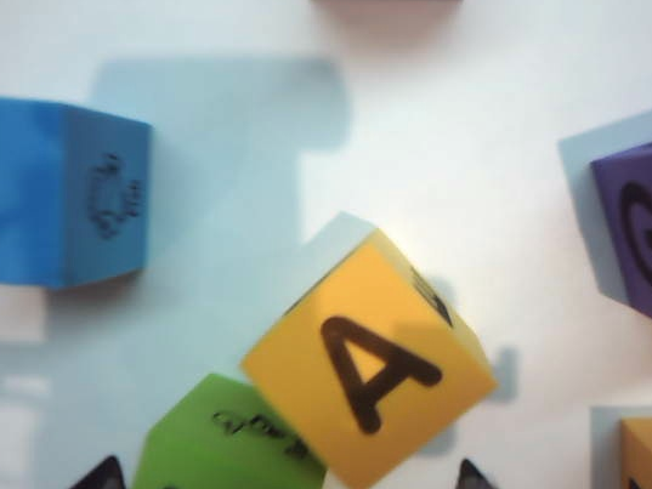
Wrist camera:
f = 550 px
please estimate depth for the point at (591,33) 16.9 centimetres from the camera.
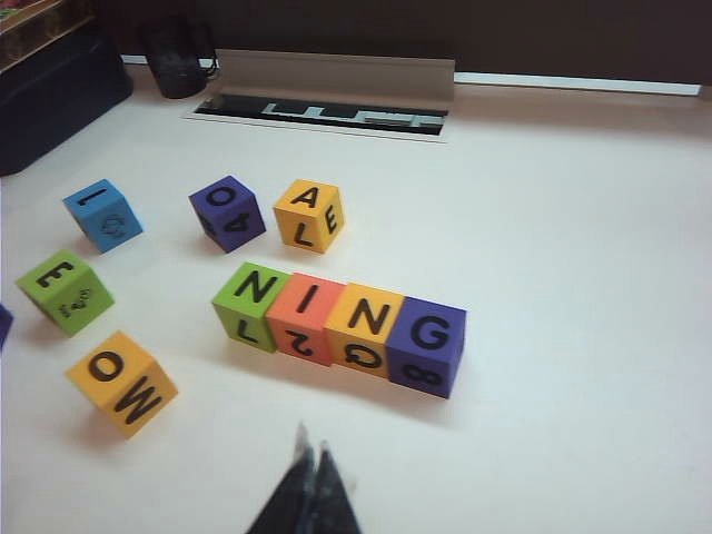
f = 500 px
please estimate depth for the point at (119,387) 37.1 centimetres from the camera.
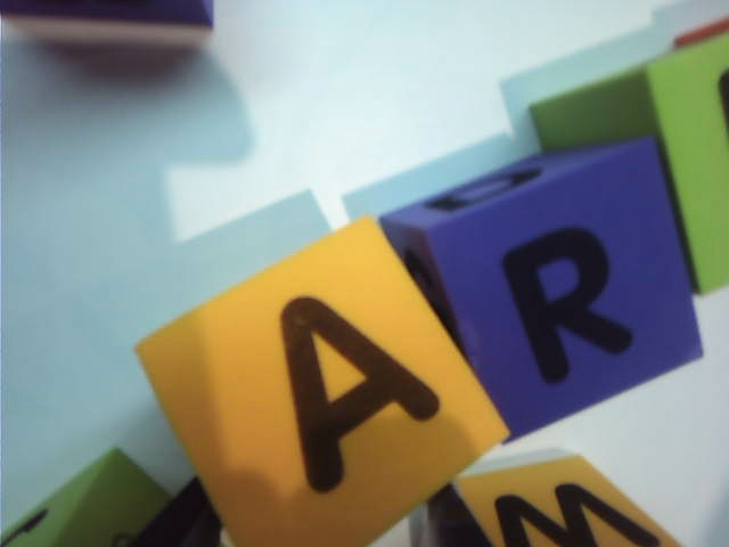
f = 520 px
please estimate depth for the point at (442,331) 9.2 centimetres from the camera.
